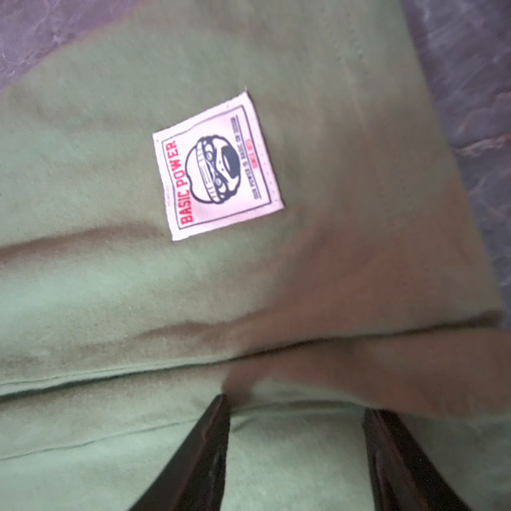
Find: distance between gripper tips and the white label @ x=216, y=165. Tell me briefly. Answer: It's 8.3 centimetres.
